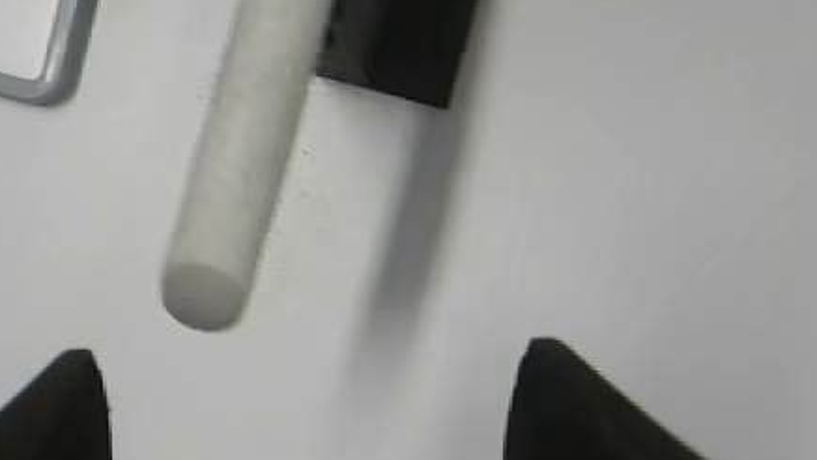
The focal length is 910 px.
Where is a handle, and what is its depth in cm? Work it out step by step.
Location: (247, 141)
Edges: (226, 54), (309, 79)
Size in the image = sqrt((309 - 226)**2 + (79 - 54)**2) = 87 px
True size ~ 1.8 cm
Distance = focal length * true size / size in the image = 910 * 1.8 / 87 = 18.8 cm
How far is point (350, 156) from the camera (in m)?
0.329
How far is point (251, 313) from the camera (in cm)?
33.3
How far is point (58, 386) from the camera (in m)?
0.103
